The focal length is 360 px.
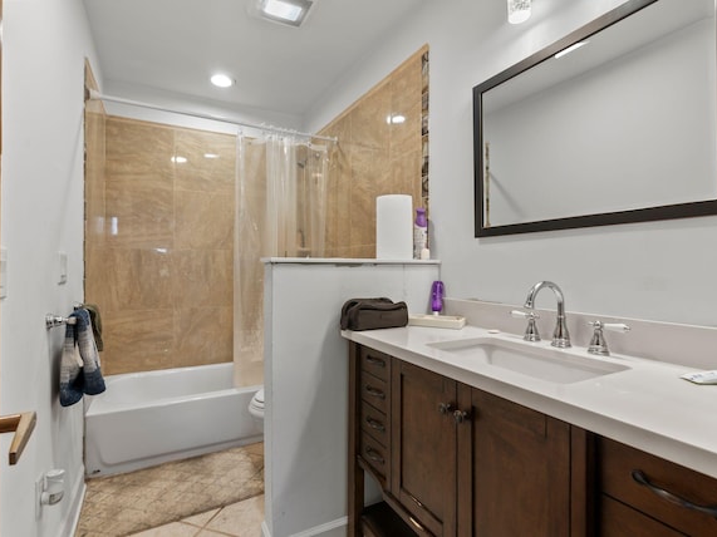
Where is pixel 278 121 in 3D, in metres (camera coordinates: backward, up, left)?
(-3.35, 1.36, 0.75)

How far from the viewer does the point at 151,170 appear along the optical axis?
2775 mm

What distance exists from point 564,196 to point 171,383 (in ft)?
9.36

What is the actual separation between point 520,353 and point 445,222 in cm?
76

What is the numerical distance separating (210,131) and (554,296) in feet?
9.35

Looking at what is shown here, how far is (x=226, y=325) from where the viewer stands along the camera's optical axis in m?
3.05

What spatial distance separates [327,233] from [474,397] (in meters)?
2.15

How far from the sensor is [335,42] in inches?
90.8

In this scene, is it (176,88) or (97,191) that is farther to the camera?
(176,88)

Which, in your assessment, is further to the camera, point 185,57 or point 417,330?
point 185,57

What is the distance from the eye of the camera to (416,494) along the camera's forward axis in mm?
1171

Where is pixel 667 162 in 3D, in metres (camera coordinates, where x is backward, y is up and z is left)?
(-1.09, 0.30, -0.88)

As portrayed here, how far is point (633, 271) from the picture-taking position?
1.14 metres

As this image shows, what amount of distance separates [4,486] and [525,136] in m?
1.97

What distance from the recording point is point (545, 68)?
4.55 feet

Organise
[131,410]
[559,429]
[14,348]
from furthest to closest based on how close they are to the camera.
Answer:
[131,410], [14,348], [559,429]

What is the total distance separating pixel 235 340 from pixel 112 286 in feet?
3.46

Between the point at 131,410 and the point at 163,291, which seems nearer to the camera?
the point at 131,410

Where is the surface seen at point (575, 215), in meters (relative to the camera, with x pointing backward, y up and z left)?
(-1.29, 0.18, -0.74)

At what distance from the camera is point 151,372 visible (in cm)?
273

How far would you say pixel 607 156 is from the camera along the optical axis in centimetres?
122

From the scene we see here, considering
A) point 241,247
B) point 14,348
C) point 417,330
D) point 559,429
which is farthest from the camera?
point 241,247

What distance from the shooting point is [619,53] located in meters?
1.18
